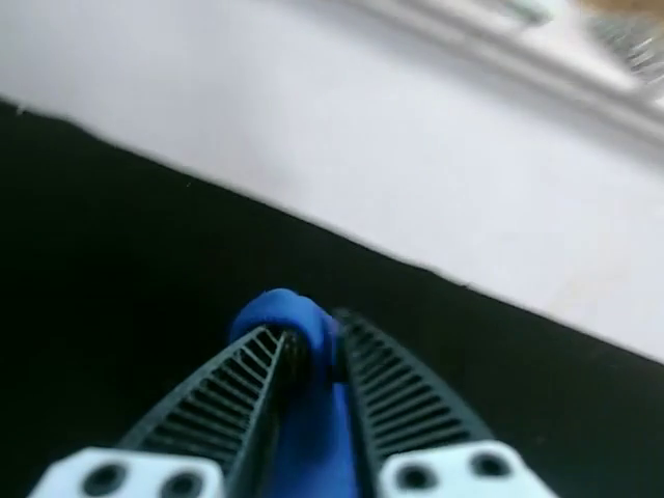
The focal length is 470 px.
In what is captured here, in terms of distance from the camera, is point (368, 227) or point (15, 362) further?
point (368, 227)

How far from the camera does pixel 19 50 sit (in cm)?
46.1

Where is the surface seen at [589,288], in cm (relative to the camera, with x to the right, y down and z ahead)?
(29.5, 5.1, 53.1)

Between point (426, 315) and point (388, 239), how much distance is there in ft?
0.315

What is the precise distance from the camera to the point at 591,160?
0.485 metres

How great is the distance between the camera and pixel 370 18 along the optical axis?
43.7 cm

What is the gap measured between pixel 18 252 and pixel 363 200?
333 millimetres

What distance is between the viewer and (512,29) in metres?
0.421

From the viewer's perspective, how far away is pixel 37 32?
1.491 ft

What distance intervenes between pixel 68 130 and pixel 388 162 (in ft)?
1.148

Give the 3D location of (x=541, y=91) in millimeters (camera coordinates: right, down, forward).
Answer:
(206, -146, 455)

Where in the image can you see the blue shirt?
[281,316]

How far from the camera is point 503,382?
1.516 ft

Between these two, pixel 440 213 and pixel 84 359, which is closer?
pixel 84 359

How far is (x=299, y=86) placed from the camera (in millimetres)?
472

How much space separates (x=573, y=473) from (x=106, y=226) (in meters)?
0.487

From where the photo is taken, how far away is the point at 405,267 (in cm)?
52.2
